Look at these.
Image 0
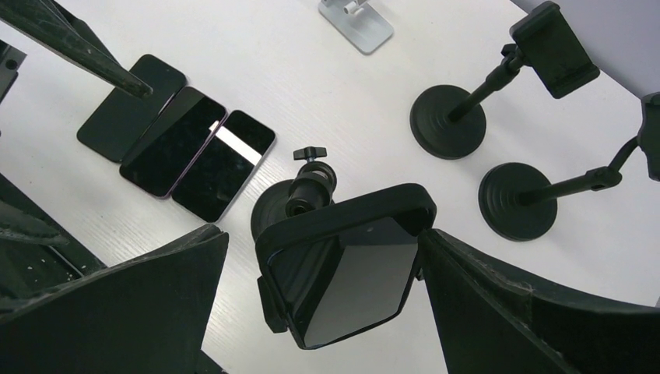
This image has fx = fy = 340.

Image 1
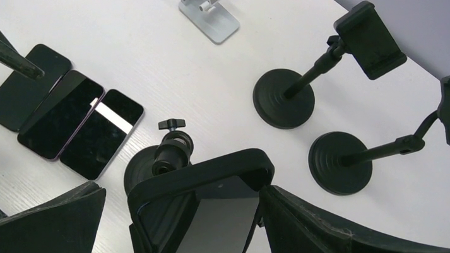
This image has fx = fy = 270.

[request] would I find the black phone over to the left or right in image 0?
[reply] left
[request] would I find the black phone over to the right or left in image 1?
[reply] left
